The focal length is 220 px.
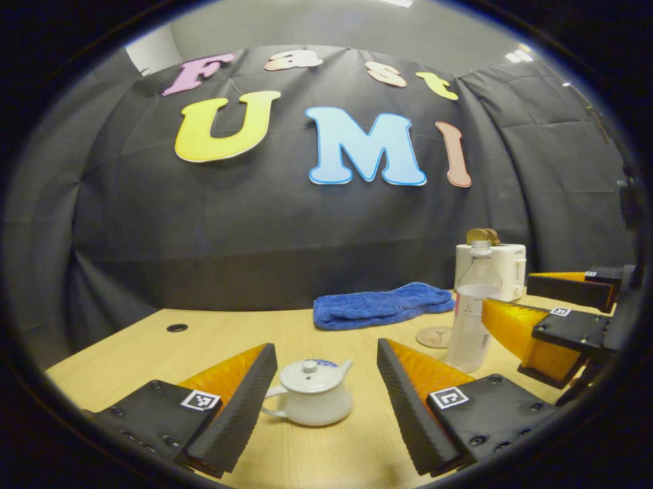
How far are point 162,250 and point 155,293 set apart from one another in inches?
6.43

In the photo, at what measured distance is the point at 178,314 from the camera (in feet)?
1.619

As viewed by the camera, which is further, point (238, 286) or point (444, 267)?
point (444, 267)

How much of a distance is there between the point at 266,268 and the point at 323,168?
34.6cm

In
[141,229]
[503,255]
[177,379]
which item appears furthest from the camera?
[141,229]

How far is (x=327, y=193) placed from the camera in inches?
22.52

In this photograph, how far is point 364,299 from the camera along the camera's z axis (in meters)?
0.535

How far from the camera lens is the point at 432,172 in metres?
0.613

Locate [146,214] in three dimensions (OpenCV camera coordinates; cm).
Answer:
(-54.4, -10.9, 48.5)

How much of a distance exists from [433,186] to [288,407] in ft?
2.351

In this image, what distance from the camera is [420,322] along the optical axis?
416mm

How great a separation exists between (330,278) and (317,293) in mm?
59

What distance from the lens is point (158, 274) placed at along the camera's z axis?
20.04 inches

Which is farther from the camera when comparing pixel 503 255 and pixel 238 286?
pixel 238 286

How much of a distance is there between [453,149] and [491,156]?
0.745ft

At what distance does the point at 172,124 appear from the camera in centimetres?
49.9

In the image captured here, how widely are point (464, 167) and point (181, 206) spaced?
3.111ft

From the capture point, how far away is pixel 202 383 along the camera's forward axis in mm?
71

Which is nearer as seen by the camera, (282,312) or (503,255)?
(503,255)

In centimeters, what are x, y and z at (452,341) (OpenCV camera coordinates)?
(16.6, 14.3, 22.3)

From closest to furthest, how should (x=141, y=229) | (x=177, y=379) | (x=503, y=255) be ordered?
(x=177, y=379)
(x=503, y=255)
(x=141, y=229)

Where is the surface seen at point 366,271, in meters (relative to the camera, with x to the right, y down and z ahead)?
(0.114, 0.085, 0.597)

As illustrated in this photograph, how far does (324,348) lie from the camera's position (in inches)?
13.47
